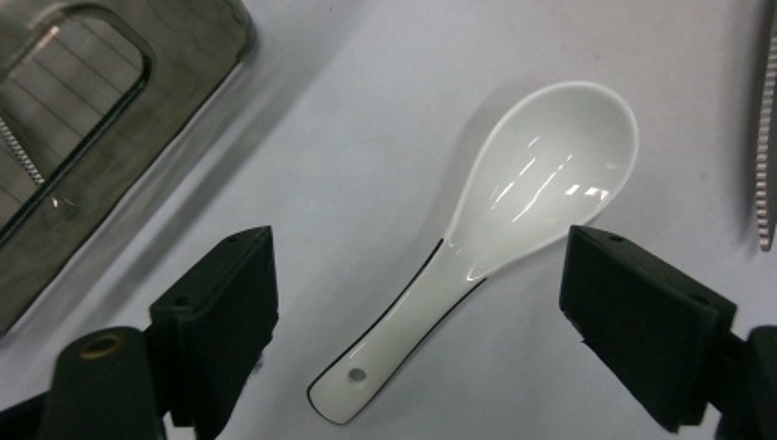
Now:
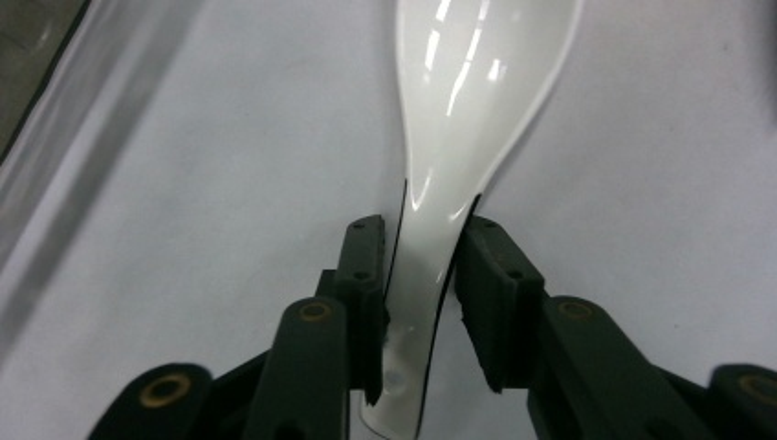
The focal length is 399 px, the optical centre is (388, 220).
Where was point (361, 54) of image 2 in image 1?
[422, 140]
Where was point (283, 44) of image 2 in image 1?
[363, 124]
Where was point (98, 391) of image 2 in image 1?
hidden
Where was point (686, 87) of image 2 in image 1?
[671, 202]
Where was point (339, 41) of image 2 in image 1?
[406, 128]
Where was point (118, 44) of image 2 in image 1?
[239, 106]
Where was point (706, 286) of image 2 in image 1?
hidden
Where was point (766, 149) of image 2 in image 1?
[732, 261]
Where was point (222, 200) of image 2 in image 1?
[295, 235]
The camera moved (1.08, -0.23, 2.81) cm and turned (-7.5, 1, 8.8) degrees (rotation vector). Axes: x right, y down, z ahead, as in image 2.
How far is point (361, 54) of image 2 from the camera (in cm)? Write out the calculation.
Match in image 1: (422, 140)
Lens distortion: small
Without the rotation = (422, 140) rotated by (7.5, -1, -8.8) degrees = (399, 80)
Disparity in x = 399 - 361 = 38 px
Pixels from centre = 399 - 388 = 11 px
Depth = (focal length * move right - pixels from centre * move ahead) / disparity = (399 * 1.08 - 11 * 2.81) / 38 = (430.92 - 30.91) / 38 = 400.01 / 38 = 10.5 cm
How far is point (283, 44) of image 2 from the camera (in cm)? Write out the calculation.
Match in image 1: (363, 124)
Lens distortion: small
Without the rotation = (363, 124) rotated by (7.5, -1, -8.8) degrees = (336, 72)
Disparity in x = 336 - 283 = 53 px
Pixels from centre = 336 - 388 = -52 px
Depth = (focal length * move right - pixels from centre * move ahead) / disparity = (399 * 1.08 - (-52) * 2.81) / 53 = (430.92 - (-146.12)) / 53 = 577.04 / 53 = 10.9 cm
